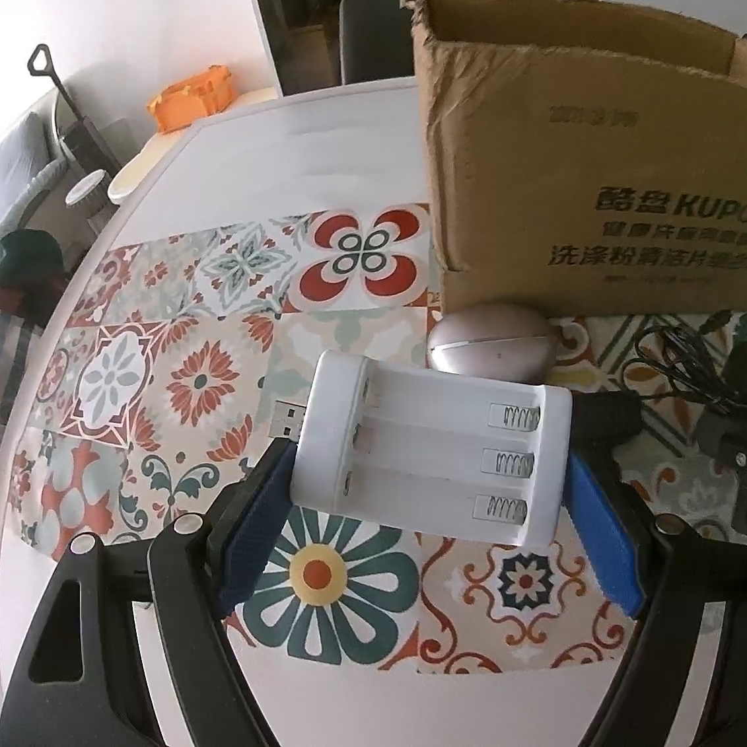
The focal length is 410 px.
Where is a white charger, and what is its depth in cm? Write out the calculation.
Position in the image: (423, 450)
Edge pixels: (419, 531), (445, 373)
Size in the image = √((445 − 419)² + (531 − 373)²) = 160 px
Physical size ≈ 4.5 cm
Distance = focal length × physical size ÷ size in the image = 410 × 4.5 ÷ 160 = 11.5 cm
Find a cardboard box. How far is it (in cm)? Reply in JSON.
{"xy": [617, 158], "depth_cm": 13.0}
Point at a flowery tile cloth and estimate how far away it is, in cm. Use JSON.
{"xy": [181, 343], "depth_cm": 23.8}
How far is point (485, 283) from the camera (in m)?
0.20
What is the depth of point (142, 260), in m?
0.30
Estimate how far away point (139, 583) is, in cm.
5.1
